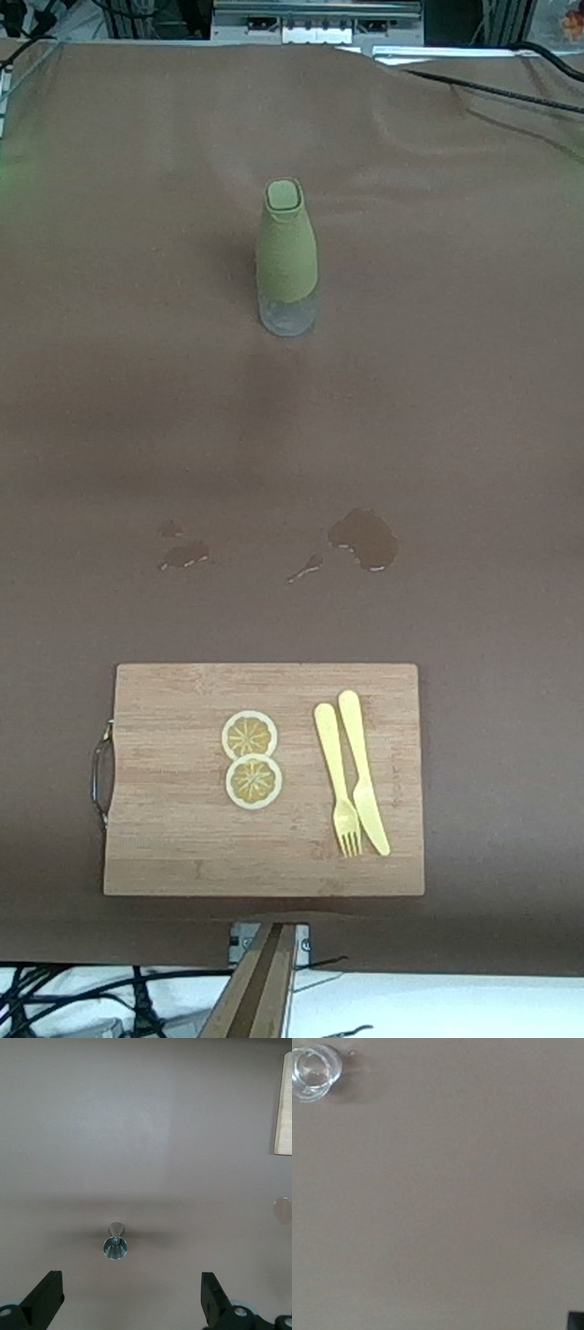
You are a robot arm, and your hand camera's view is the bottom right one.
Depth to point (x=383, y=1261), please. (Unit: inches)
24.1 inches or so.
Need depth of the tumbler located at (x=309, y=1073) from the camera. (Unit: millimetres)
The tumbler located at (x=309, y=1073) sits about 546 millimetres away.
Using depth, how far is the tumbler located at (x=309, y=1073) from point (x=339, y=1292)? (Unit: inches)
approx 9.3 inches
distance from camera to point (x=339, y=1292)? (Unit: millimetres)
Roughly 627 millimetres from the viewpoint.
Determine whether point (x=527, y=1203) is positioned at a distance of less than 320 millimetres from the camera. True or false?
False.
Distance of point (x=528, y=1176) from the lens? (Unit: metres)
0.574 metres or so.
